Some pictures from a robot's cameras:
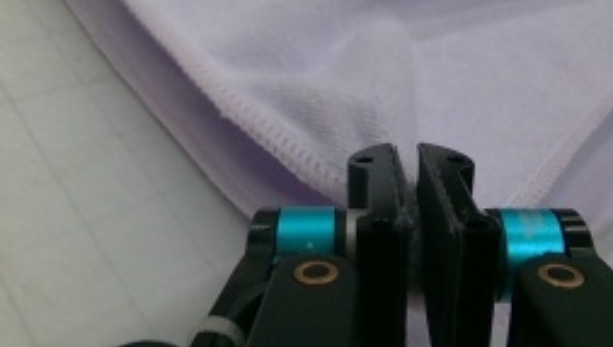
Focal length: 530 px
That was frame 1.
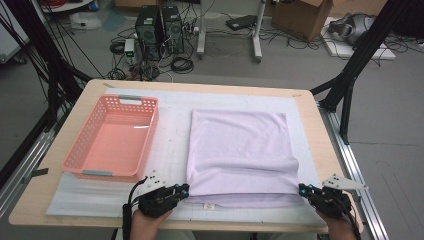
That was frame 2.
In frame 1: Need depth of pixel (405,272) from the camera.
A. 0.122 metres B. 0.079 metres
B
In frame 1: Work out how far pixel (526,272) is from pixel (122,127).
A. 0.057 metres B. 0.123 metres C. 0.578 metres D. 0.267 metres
B
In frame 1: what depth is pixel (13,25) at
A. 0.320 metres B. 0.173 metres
B
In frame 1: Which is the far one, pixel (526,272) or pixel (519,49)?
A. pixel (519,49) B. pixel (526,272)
A
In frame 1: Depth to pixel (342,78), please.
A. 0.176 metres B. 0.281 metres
A
